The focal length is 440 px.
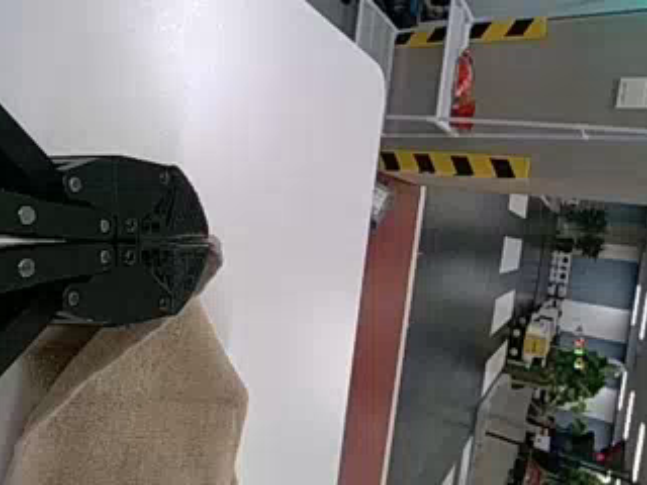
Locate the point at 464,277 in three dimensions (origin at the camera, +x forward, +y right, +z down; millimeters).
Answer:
(4520, 1483, 373)

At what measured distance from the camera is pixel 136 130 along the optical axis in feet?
0.983

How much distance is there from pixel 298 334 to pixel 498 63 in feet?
6.351

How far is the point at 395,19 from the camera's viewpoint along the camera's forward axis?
223.6 centimetres

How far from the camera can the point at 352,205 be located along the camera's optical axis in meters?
0.560

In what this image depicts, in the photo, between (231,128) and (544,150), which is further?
(544,150)

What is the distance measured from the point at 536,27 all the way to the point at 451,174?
0.746m

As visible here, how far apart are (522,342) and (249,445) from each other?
29.118 ft

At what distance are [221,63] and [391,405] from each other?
3.152 m

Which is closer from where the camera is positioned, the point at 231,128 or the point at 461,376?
the point at 231,128

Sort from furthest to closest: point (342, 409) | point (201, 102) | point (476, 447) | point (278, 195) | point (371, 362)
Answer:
point (476, 447) > point (371, 362) > point (342, 409) > point (278, 195) > point (201, 102)

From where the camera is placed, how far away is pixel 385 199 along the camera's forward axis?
2.181m

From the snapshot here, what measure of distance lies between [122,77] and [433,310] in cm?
368.2

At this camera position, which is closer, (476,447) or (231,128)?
(231,128)

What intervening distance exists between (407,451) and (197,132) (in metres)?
3.814

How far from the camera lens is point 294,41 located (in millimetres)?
421

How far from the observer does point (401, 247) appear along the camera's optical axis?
114.50 inches

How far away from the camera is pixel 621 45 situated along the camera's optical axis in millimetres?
1700

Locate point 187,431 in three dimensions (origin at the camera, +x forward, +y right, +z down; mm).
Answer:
(320, -97, 135)

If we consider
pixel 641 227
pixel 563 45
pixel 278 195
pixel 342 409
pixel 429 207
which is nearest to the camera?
pixel 278 195

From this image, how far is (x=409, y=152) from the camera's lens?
2182 mm

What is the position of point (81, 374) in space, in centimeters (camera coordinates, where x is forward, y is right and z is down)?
(25.5, -13.5, 7.5)

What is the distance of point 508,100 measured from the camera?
6.384ft
